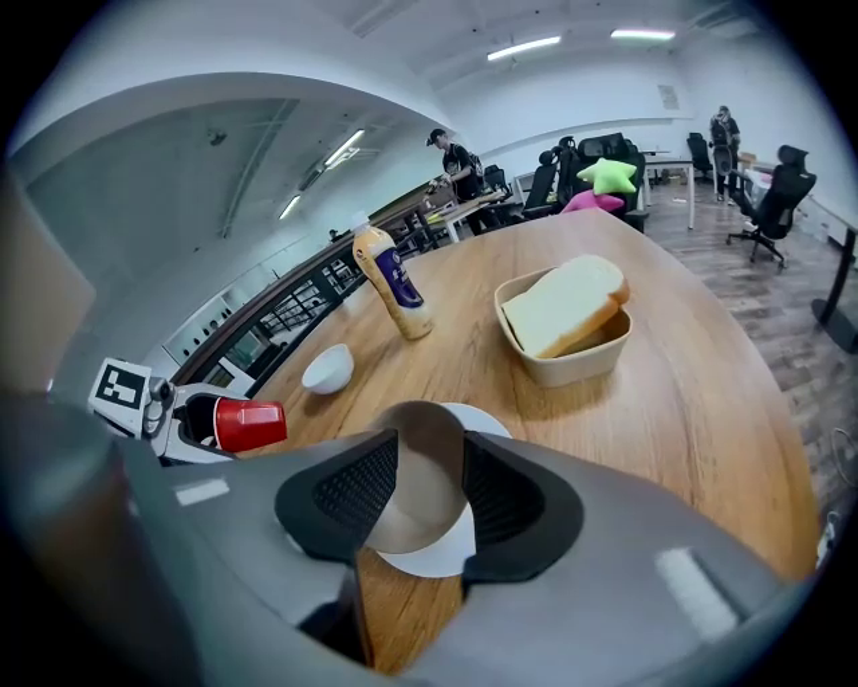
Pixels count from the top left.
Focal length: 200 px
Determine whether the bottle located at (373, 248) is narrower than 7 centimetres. Yes.
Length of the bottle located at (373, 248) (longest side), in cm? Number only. 21.6
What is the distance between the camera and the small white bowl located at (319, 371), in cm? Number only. 34.7
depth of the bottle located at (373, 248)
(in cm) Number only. 26.4
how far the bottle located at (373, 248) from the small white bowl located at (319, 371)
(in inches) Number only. 9.4
